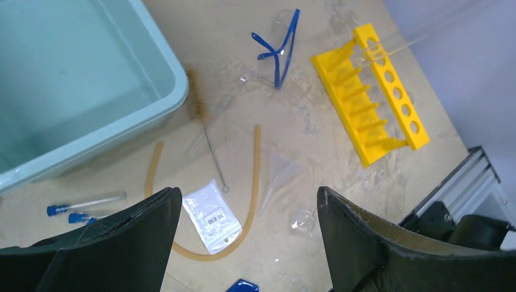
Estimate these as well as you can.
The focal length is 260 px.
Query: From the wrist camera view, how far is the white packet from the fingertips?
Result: 25.6 cm
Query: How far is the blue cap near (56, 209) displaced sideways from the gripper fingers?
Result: 24.6 cm to the left
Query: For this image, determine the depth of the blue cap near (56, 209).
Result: 31.9 cm
